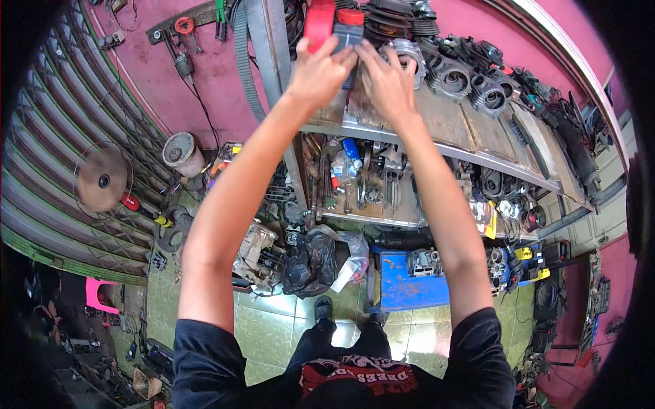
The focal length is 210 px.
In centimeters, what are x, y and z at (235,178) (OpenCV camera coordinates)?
(-10.4, -3.2, 23.7)

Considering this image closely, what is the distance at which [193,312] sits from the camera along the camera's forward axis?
18.0cm

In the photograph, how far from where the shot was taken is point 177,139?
1319 mm

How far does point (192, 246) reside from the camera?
0.694 ft

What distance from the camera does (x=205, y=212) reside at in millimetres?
223

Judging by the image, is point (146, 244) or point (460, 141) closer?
point (460, 141)

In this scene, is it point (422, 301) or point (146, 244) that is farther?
point (146, 244)

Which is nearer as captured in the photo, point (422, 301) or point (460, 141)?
point (460, 141)

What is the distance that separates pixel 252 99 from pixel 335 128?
0.179 meters

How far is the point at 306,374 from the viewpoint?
228mm

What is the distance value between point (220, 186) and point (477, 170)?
3.892ft

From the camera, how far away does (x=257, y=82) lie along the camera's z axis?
12.40 inches

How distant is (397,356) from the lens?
42.78 inches

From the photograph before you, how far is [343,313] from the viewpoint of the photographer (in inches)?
48.60

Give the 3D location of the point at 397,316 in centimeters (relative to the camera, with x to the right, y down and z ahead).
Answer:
(51.2, 75.3, 121.7)

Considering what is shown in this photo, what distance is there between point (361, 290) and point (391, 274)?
0.495 m

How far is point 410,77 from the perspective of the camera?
0.282 metres

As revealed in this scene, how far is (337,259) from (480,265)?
39.02 inches

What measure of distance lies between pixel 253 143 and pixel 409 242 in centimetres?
121.6

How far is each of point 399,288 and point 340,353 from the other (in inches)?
15.90

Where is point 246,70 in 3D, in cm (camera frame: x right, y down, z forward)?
(-12.7, -22.6, 28.3)

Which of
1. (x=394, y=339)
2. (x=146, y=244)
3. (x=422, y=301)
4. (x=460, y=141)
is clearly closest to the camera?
(x=460, y=141)

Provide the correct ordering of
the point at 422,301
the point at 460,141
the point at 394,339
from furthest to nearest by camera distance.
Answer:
the point at 394,339, the point at 422,301, the point at 460,141
